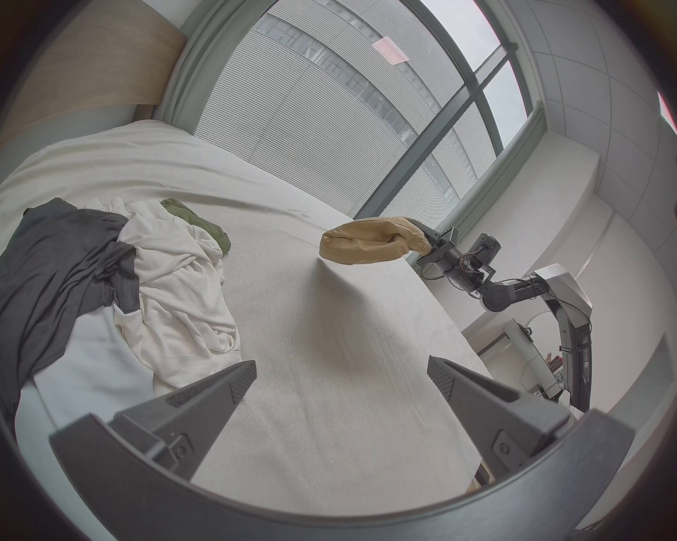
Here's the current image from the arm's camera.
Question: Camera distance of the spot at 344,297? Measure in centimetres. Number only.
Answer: 46.5

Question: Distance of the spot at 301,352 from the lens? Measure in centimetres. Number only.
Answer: 27.3

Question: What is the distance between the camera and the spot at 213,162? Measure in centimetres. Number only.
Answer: 55.7

